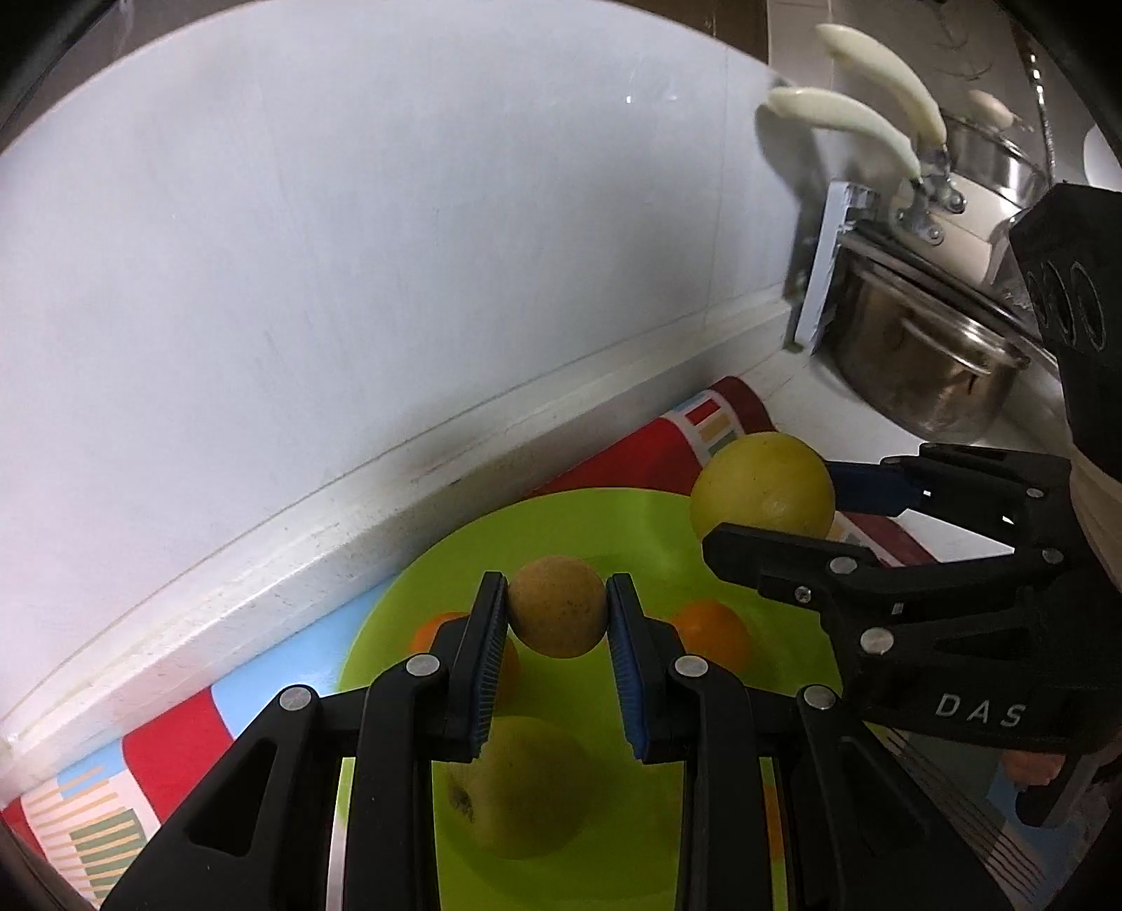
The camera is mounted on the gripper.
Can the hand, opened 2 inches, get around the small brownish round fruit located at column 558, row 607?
Yes
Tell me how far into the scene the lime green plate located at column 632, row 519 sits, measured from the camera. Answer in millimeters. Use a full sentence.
The camera sees the lime green plate located at column 632, row 519 at a depth of 199 millimeters.
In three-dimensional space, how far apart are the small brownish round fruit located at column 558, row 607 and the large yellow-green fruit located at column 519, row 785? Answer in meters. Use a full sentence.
distance from the small brownish round fruit located at column 558, row 607 to the large yellow-green fruit located at column 519, row 785 is roughly 0.054 meters
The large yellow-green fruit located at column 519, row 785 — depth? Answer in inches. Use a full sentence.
In this image, the depth of the large yellow-green fruit located at column 519, row 785 is roughly 3.8 inches.
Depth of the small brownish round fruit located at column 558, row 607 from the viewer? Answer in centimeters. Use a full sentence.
Looking through the camera, the small brownish round fruit located at column 558, row 607 is about 10.4 centimeters away.
